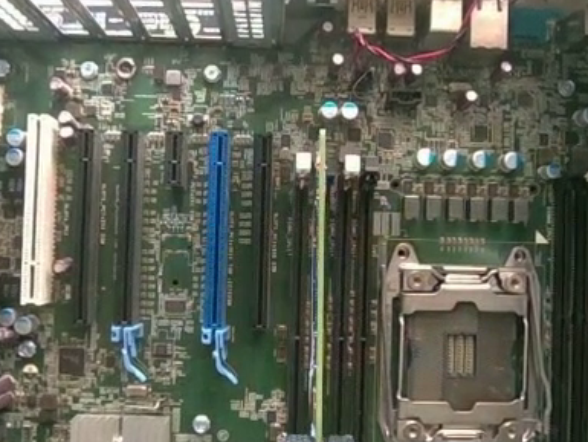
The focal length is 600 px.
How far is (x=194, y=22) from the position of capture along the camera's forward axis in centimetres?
26.3

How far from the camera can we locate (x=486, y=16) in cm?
26.5

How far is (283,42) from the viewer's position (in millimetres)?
289

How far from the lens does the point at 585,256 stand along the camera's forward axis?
11.39 inches

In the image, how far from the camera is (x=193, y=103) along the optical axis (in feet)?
0.95

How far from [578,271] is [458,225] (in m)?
0.06

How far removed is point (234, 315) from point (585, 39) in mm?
206

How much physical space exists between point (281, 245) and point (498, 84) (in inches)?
5.17

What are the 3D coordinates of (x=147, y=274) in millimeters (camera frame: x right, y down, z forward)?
(-70, 25, 284)

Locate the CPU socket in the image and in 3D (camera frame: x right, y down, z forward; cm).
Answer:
(460, 354), at (7.9, 6.3, 28.5)

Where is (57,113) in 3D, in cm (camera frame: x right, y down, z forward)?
(-11.3, -5.1, 28.6)

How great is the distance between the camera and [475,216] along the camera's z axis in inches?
11.26

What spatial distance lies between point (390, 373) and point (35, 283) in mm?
168

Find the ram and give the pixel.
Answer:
(323,286)

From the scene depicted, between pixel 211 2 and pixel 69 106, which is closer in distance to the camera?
pixel 211 2

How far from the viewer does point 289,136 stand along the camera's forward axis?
28.9 centimetres

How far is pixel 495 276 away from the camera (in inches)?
11.30

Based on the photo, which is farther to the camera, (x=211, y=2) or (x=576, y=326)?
(x=576, y=326)
